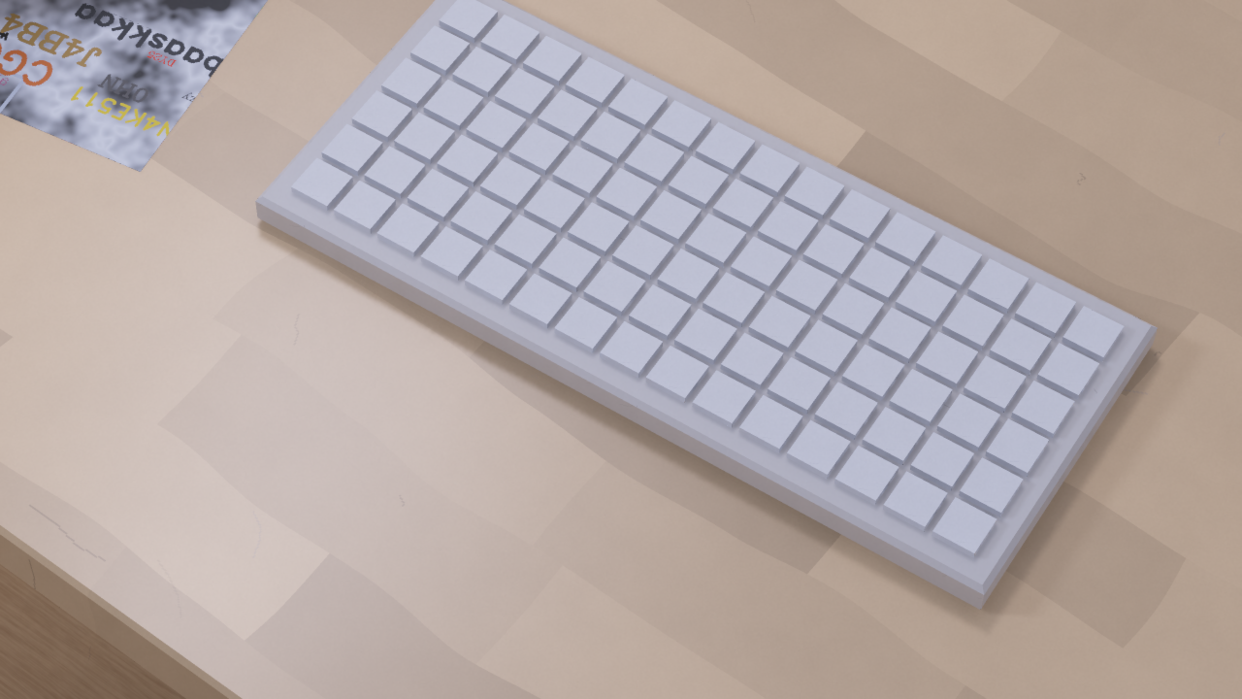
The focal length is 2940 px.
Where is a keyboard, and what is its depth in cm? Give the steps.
Pixel: (715, 286)
Edge pixels: (360, 84), (1070, 469)
Size in the image = sqrt((1070 - 360)^2 + (469 - 84)^2) = 808 px
True size ≈ 30.1 cm
Depth = focal length * true size / size in the image = 2940 * 30.1 / 808 = 109.5 cm
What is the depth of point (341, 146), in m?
1.08
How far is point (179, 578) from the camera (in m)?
0.99
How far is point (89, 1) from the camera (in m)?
1.14
